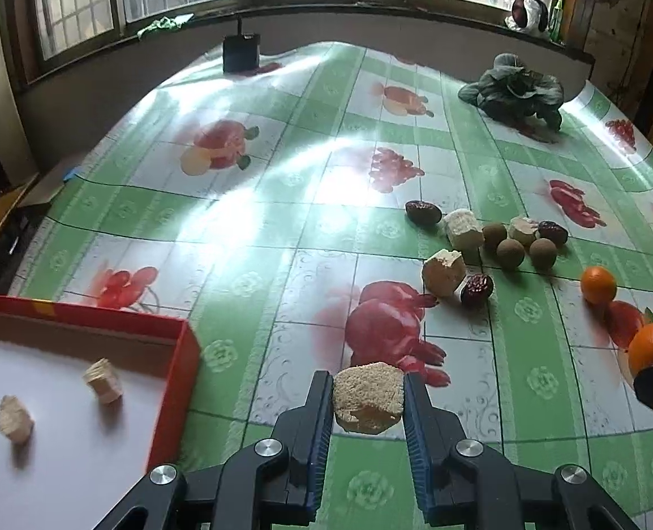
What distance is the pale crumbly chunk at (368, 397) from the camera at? I'd estimate 106 mm.
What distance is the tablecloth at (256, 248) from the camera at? I'd estimate 271 mm.
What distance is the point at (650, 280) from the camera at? I'd estimate 236 mm.
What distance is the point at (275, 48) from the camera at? I'd estimate 1144 mm.
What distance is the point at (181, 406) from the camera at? I'd estimate 168 mm.
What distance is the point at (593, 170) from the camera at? I'd estimate 384 mm.
